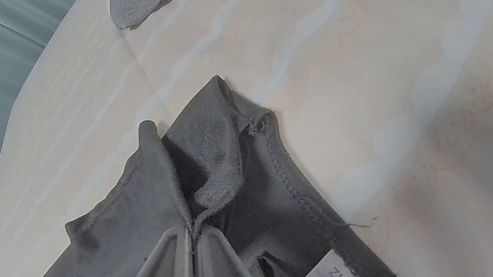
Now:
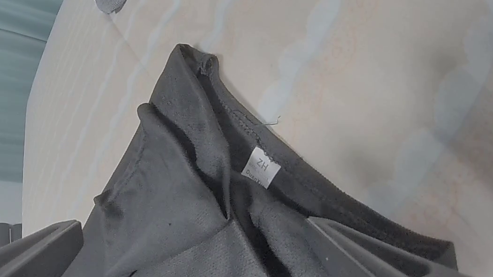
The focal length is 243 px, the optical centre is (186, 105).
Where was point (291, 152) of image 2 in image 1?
[381, 265]
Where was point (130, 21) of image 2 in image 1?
[149, 43]
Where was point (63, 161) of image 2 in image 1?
[39, 185]
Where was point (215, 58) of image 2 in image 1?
[272, 115]
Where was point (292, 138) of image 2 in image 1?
[384, 245]
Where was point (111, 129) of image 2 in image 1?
[106, 168]
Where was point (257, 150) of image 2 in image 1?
[332, 255]
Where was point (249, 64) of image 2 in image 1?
[328, 134]
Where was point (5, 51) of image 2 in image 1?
[2, 46]
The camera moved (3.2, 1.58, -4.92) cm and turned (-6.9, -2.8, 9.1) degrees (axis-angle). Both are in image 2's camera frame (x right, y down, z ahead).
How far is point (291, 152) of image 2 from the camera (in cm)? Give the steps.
In image 1: (381, 265)
Lens distortion: too large to triangulate
Depth by eye: about 11.8 cm
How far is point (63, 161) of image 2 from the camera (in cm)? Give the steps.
In image 1: (39, 185)
Lens distortion: too large to triangulate
Depth by eye: about 42.7 cm
